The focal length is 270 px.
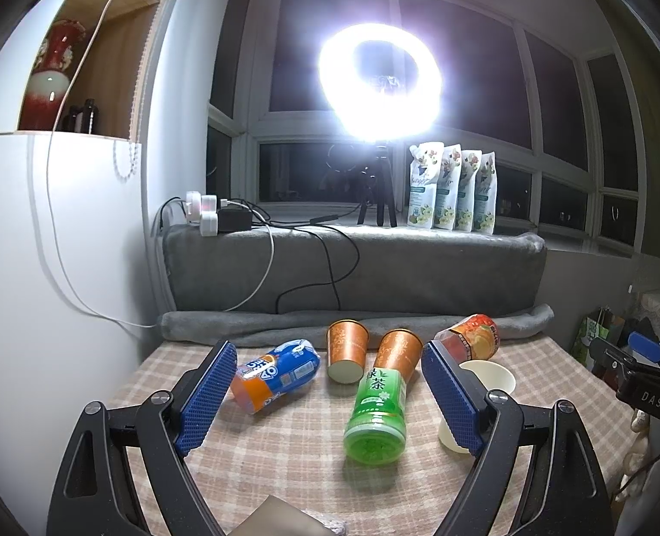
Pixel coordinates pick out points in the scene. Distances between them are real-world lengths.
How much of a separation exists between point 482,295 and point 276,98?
117.7 centimetres

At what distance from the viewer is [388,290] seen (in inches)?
19.21

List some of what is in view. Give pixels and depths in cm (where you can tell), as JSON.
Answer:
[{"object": "blue-orange cup", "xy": [274, 374], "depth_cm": 31.0}, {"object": "green tea cup", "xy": [377, 411], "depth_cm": 24.1}, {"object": "ring light", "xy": [380, 78]}]

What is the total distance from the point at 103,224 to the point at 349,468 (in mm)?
506

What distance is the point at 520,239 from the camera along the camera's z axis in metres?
0.490

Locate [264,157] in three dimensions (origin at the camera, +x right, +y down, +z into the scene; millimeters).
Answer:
(-313, -528, 1166)

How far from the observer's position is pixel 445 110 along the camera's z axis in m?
1.082

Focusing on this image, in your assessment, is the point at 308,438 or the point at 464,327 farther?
the point at 464,327

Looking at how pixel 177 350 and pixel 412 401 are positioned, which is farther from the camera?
pixel 177 350

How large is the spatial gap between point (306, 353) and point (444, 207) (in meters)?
0.515

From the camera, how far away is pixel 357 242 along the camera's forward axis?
46.4cm

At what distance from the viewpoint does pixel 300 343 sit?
0.359 m

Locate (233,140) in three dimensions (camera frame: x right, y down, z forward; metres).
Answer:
(-0.434, -0.578, 1.047)

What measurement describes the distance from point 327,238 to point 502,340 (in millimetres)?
417

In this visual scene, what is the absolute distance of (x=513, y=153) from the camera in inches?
43.89

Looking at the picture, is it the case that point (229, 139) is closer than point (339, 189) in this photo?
Yes

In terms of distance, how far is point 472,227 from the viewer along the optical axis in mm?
648

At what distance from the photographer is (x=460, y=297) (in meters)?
0.496
